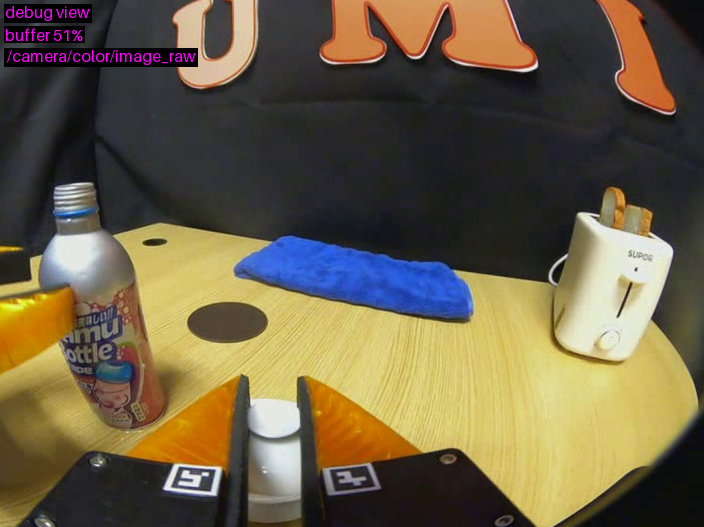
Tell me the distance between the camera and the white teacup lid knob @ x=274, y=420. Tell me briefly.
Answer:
I'd estimate 11.3 cm.
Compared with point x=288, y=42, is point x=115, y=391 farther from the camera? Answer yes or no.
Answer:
no
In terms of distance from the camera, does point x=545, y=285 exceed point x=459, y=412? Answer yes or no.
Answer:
yes
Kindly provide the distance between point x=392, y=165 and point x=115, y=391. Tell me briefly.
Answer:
Around 51.1 cm.
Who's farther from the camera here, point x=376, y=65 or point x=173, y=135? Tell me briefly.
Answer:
Point x=173, y=135, by depth.
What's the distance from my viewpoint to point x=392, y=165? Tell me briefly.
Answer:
It's about 51.8 cm away.
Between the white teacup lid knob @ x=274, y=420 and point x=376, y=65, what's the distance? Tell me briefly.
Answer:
It's about 55.4 cm.
